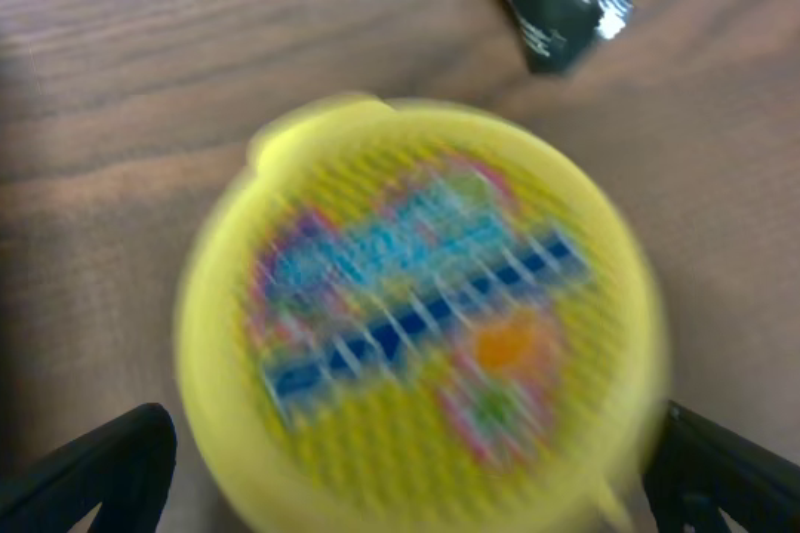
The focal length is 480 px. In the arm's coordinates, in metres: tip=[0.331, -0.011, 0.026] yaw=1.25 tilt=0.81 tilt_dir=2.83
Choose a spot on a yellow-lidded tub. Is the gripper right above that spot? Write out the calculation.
Yellow-lidded tub: pixel (422, 364)
Where the gripper would land: (401, 440)
Offset right in the picture ≈ 0.003 m
Offset up in the picture ≈ 0.005 m
Picture right, in the arm's axes = (cos(yaw), sin(yaw)) = (cos(1.25), sin(1.25)) = (0.315, 0.949)
Picture up, in the arm's axes = (-sin(yaw), cos(yaw)) = (-0.949, 0.315)
Move = offset right * picture right + offset up * picture up = 0.003 * (0.315, 0.949) + 0.005 * (-0.949, 0.315) = (-0.004, 0.004) m
Target = tip + move = (0.331, -0.011) + (-0.004, 0.004) = (0.327, -0.007) m
Distance to move = sqrt((-0.004)^2 + 0.004^2) = 0.006 m
Lined up (within 0.02 m)? 0.006 < 0.02, so yes
